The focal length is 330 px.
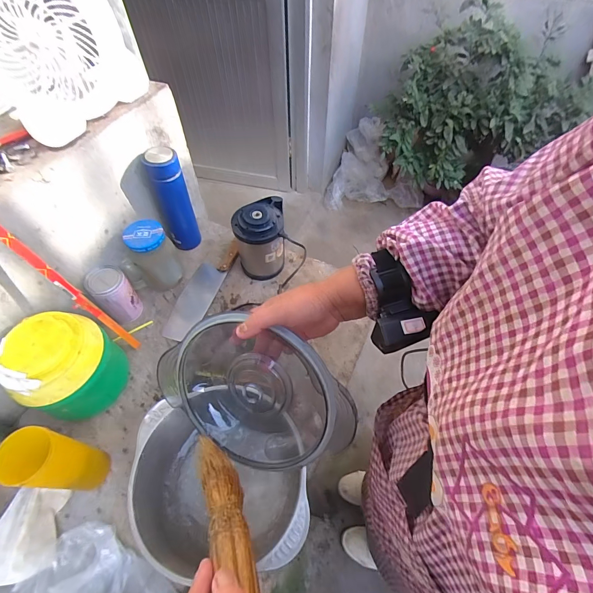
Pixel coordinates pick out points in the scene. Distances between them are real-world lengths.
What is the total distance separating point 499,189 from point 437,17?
1.30 meters

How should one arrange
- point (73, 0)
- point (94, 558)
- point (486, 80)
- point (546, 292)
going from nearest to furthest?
point (546, 292), point (94, 558), point (73, 0), point (486, 80)

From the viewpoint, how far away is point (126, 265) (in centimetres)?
65.4

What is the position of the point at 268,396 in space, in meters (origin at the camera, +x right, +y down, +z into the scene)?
(-0.039, 0.139, 0.454)

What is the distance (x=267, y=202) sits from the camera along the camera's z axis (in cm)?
68.6

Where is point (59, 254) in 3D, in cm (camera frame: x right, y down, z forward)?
(-39.7, -7.0, 55.1)

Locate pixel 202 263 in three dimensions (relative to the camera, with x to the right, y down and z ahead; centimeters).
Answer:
(-22.5, -7.9, 78.3)

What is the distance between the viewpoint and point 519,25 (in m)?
1.06

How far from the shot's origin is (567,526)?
0.15 m

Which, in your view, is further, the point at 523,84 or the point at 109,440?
the point at 523,84

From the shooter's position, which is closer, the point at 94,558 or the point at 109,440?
the point at 94,558

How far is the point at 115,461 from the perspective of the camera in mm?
548

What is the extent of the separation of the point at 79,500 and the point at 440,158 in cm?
144.2

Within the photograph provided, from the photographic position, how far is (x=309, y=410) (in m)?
0.61

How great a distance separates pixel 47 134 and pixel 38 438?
0.48m

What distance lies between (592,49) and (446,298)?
4.700ft

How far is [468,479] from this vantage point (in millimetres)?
203

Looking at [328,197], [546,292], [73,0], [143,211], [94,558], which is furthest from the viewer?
[328,197]

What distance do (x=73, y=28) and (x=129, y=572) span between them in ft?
2.75

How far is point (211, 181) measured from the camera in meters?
1.93

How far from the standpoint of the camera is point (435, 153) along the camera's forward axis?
1.25 m

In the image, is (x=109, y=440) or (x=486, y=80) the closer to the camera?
(x=109, y=440)

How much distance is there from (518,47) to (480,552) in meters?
1.43
